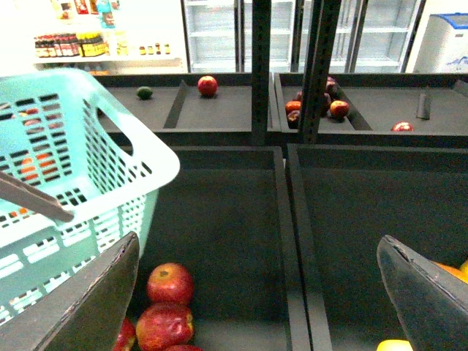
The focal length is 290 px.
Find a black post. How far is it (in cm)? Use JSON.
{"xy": [325, 11], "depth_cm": 69.9}
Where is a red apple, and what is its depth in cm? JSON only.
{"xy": [164, 325], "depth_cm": 43.8}
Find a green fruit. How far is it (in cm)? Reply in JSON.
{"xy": [143, 93], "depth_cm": 136.3}
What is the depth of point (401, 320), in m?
0.09
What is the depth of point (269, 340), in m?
0.45
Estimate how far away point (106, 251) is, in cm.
8.6
